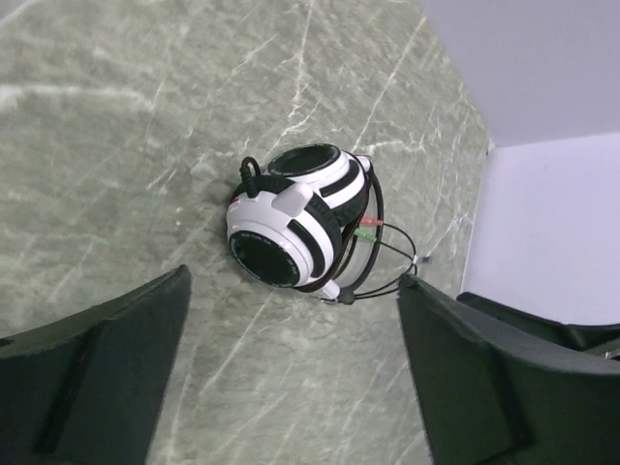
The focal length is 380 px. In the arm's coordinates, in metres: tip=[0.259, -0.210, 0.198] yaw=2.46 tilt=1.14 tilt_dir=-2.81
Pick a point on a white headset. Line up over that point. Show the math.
White headset: at (294, 213)
Going straight down, the gripper lands at: (109, 257)
Offset right in the image ≈ 0.095 m
Offset up in the image ≈ 0.033 m
Image right, in the arm's axes = (cos(yaw), sin(yaw)) = (cos(2.46), sin(2.46)) = (-0.777, 0.630)
Image up, in the arm's axes = (-sin(yaw), cos(yaw)) = (-0.630, -0.777)
Move = offset right × image right + offset up × image up = 0.095 × (-0.777, 0.630) + 0.033 × (-0.630, -0.777) = (-0.095, 0.034) m
Target = tip + move = (0.259, -0.210) + (-0.095, 0.034) = (0.164, -0.176) m
Distance to move = √((-0.095)² + 0.034²) = 0.101 m
Lined up to begin with (within 0.02 m)? 0.101 ≥ 0.02, so no
